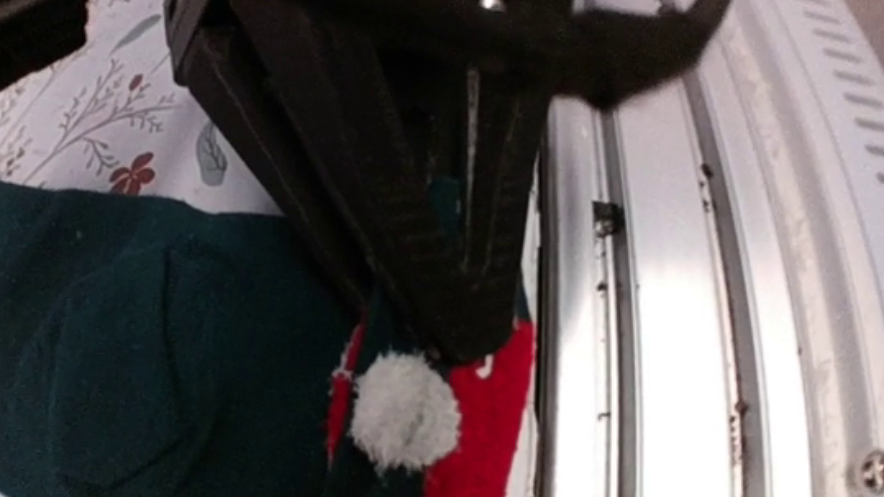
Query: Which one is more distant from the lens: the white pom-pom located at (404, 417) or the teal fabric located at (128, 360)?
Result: The teal fabric is the more distant one.
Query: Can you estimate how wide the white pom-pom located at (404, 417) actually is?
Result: Close to 17 millimetres.
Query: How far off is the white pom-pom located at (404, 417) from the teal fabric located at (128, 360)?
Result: Best guess: 67 millimetres.
